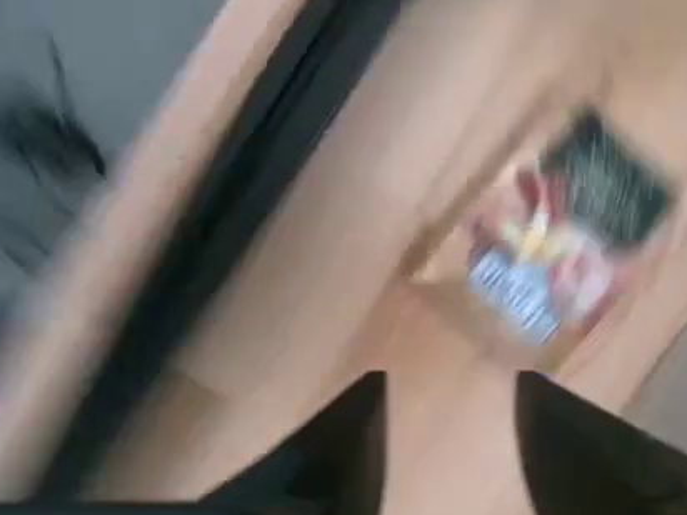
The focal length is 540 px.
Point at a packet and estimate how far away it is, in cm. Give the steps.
Pixel: (531, 265)
Edge pixels: (465, 328), (634, 155)
Size in pixels = √((634 − 465)² + (328 − 155)²) = 242 px
Physical size ≈ 7.6 cm
Depth = focal length × physical size ÷ size in pixels = 540 × 7.6 ÷ 242 = 17.0 cm
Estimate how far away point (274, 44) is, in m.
0.134
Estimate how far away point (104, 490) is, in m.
0.150
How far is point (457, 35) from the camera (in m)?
0.154
